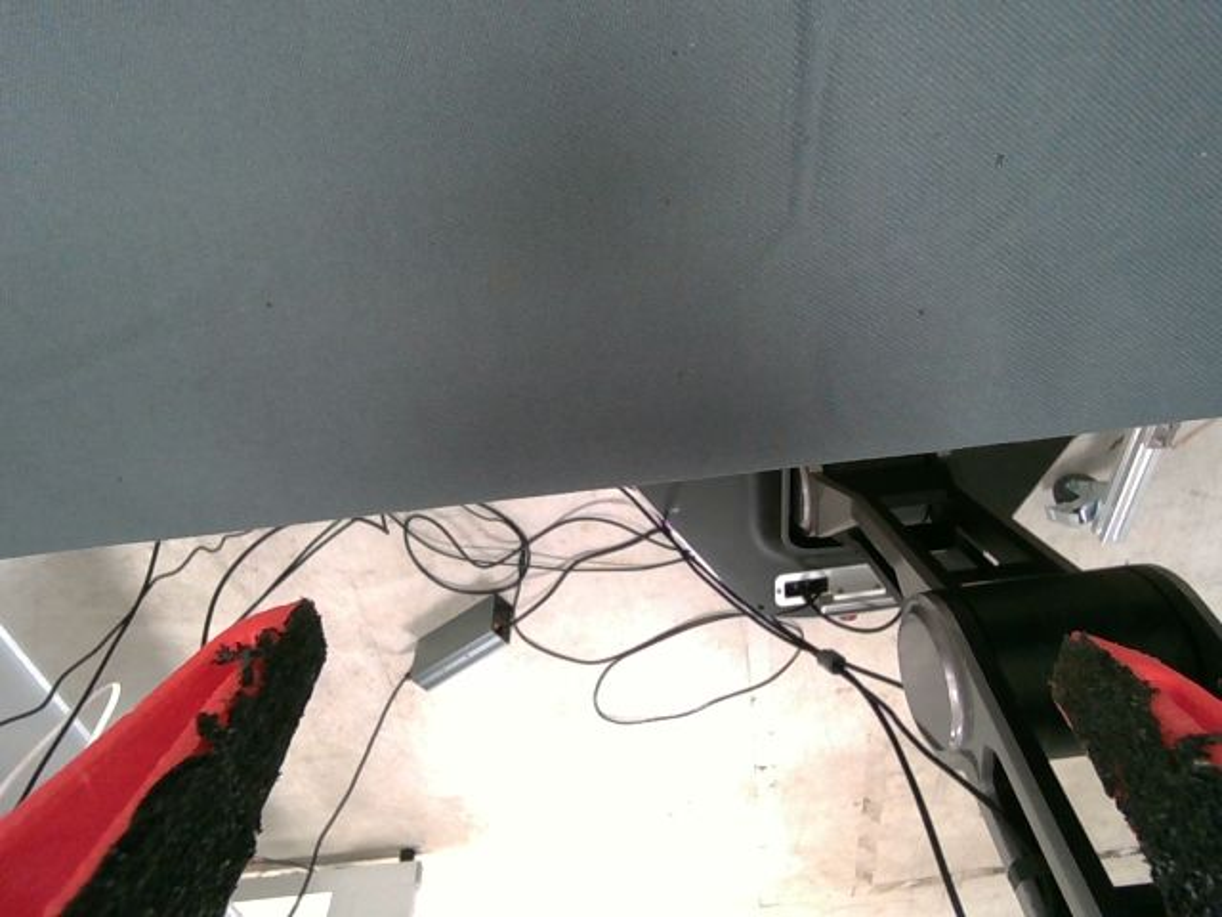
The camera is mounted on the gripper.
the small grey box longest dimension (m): 0.22
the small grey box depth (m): 1.35
